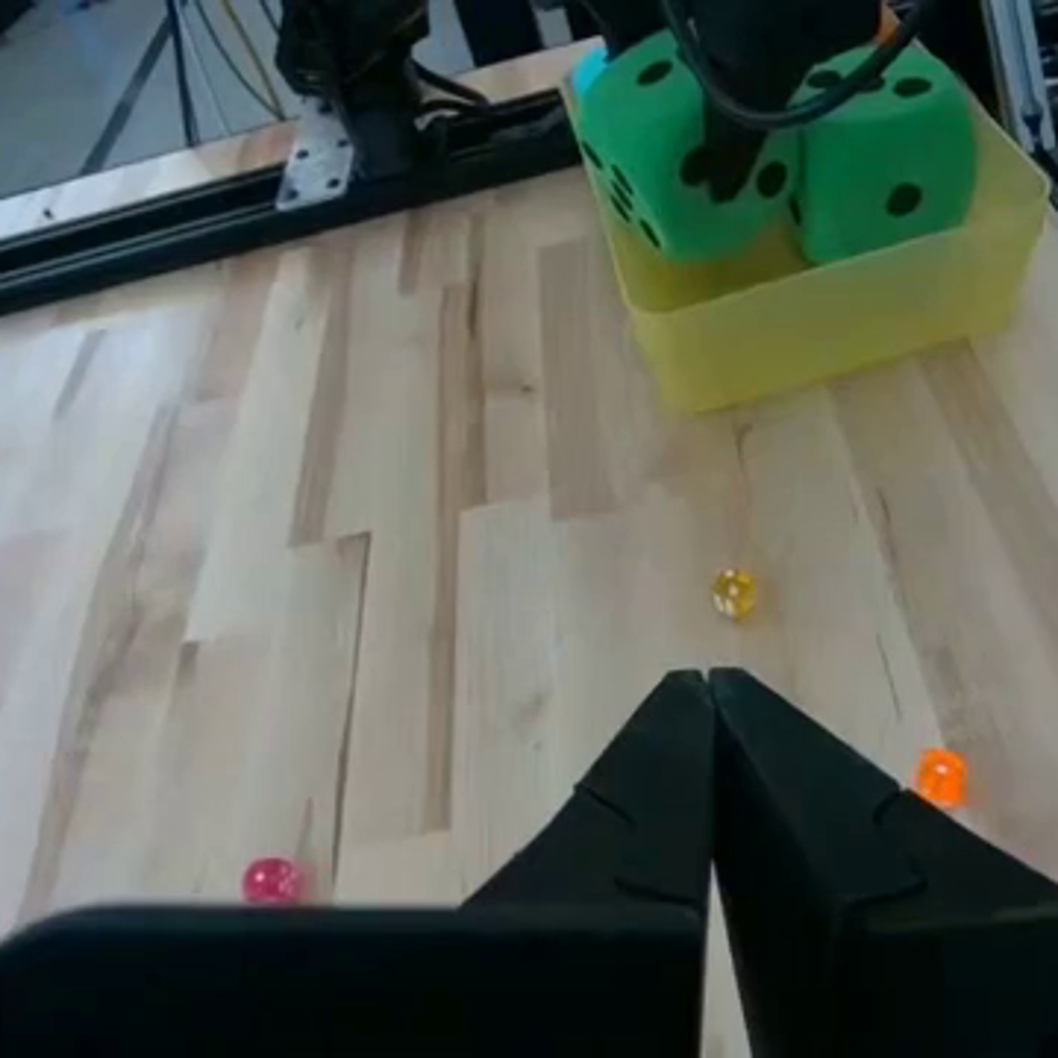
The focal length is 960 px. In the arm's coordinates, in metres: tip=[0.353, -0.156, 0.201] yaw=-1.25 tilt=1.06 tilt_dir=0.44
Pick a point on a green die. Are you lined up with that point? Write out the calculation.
Green die: pixel (886, 192)
Where the gripper would land if it went straight down: below the image
Gap right in the image ≈ 0.077 m
Gap up in the image ≈ 0.325 m
Image right, in the arm's axes = (cos(yaw), sin(yaw)) = (cos(-1.25), sin(-1.25)) = (0.315, -0.949)
Image up, in the arm's axes = (-sin(yaw), cos(yaw)) = (0.949, 0.315)
Move = gap right * image right + gap up * image up = 0.077 * (0.315, -0.949) + 0.325 * (0.949, 0.315) = (0.333, 0.029) m
Goal = tip + move = (0.353, -0.156) + (0.333, 0.029) = (0.686, -0.127) m
Distance to move = sqrt(0.333^2 + 0.029^2) = 0.334 m
Lined up (within 0.02 m)? 0.334 >= 0.02, so no
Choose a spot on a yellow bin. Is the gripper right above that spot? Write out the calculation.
Yellow bin: pixel (753, 324)
Where the gripper would land if it went straight down: below the image
Gap right in the image ≈ 0.012 m
Gap up in the image ≈ 0.271 m
Image right, in the arm's axes = (cos(yaw), sin(yaw)) = (cos(-1.25), sin(-1.25)) = (0.315, -0.949)
Image up, in the arm's axes = (-sin(yaw), cos(yaw)) = (0.949, 0.315)
Move = gap right * image right + gap up * image up = 0.012 * (0.315, -0.949) + 0.271 * (0.949, 0.315) = (0.261, 0.074) m
Goal = tip + move = (0.353, -0.156) + (0.261, 0.074) = (0.614, -0.082) m
Distance to move = sqrt(0.261^2 + 0.074^2) = 0.271 m
Lined up (within 0.02 m)? 0.271 >= 0.02, so no
